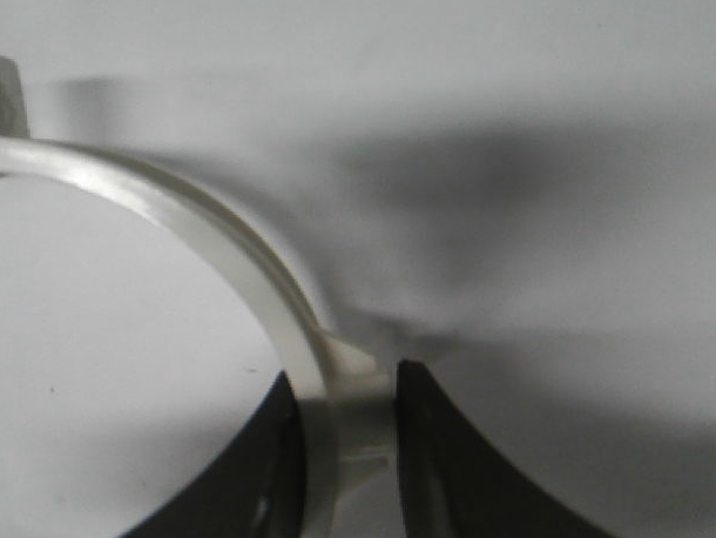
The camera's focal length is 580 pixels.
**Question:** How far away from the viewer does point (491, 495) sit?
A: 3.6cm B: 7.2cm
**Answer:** B

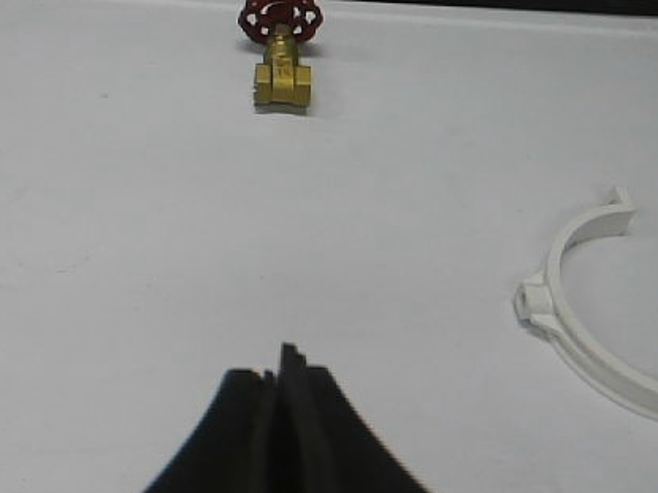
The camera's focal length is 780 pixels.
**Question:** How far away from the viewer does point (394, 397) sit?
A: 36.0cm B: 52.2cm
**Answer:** A

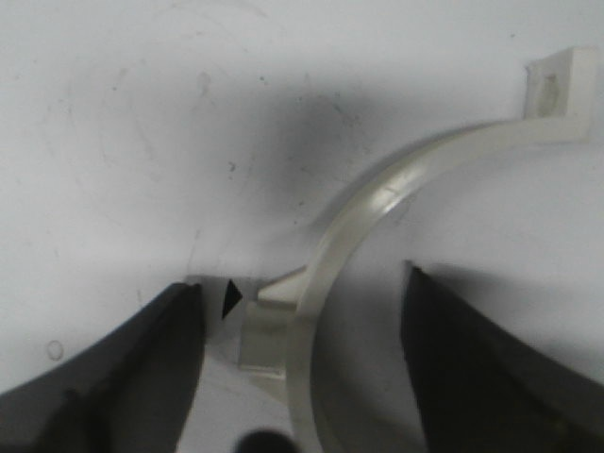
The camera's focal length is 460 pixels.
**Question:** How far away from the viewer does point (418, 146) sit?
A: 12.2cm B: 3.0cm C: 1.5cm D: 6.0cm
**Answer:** A

